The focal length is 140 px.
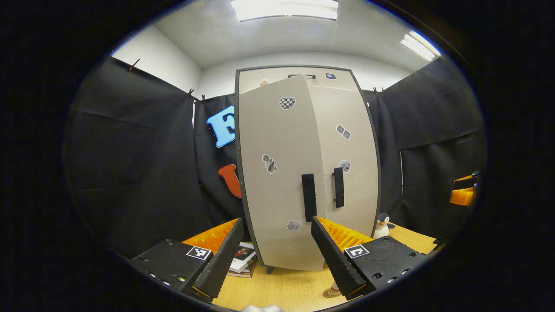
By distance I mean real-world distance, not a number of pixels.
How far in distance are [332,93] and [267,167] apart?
329 mm

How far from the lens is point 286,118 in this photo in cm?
35.6

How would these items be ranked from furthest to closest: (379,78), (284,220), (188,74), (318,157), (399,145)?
1. (379,78)
2. (188,74)
3. (399,145)
4. (284,220)
5. (318,157)

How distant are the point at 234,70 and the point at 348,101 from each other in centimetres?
155.3

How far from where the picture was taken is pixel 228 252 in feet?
0.272

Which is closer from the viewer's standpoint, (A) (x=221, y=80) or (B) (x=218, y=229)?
(B) (x=218, y=229)

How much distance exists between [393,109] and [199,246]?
1491 millimetres

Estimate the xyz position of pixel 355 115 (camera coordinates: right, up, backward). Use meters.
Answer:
(0.249, 0.162, -0.395)

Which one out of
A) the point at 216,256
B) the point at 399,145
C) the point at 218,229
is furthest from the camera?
the point at 399,145

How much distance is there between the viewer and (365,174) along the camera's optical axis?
15.55 inches

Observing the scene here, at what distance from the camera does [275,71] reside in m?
0.447

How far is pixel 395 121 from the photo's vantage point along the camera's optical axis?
896 mm

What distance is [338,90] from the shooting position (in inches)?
15.35

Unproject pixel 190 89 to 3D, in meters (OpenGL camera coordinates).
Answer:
(-0.699, 0.612, -0.793)

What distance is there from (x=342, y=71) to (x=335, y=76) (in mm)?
63

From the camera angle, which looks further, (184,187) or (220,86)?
(220,86)

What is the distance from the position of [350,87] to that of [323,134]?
32.4 cm

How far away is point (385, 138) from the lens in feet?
3.056

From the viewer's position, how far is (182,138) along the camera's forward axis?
777mm

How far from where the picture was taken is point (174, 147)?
0.690 meters

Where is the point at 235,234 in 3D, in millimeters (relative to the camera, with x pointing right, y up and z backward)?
(-43, -82, -110)

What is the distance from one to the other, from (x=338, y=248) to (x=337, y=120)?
0.378m

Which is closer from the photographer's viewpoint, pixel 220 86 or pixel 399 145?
pixel 399 145
